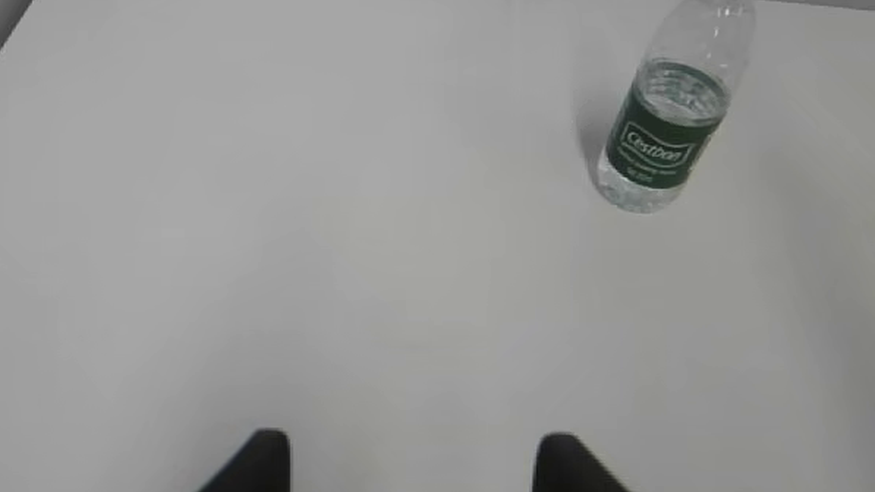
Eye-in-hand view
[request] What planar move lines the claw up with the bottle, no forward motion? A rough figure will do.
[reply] Move the gripper 6 inches right and 1 inch up.
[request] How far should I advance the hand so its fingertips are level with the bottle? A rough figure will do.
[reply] Approximately 13 inches.
